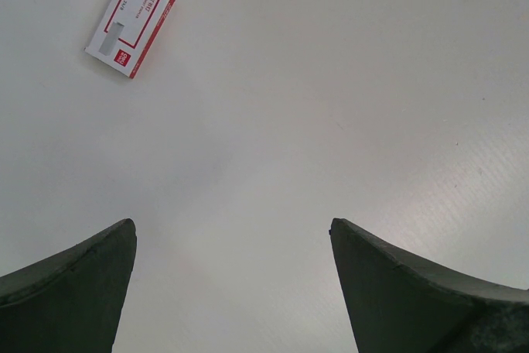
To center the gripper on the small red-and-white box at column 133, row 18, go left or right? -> left
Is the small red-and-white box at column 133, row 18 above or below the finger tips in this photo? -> above
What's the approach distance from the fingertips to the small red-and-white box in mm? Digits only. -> 175
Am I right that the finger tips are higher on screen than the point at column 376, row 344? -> yes
